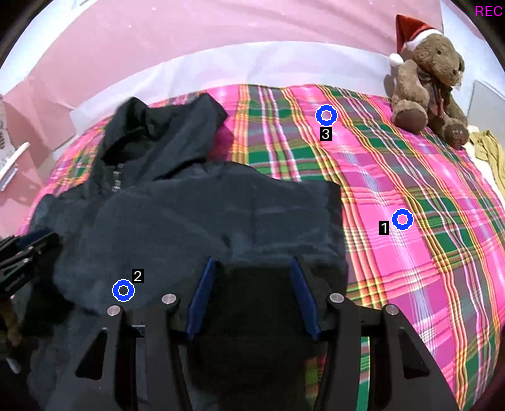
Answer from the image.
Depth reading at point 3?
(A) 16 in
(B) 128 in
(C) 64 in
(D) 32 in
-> A
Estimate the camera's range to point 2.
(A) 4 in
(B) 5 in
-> B
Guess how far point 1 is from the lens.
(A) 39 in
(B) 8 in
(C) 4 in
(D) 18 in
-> B
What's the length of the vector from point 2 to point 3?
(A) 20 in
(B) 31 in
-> A
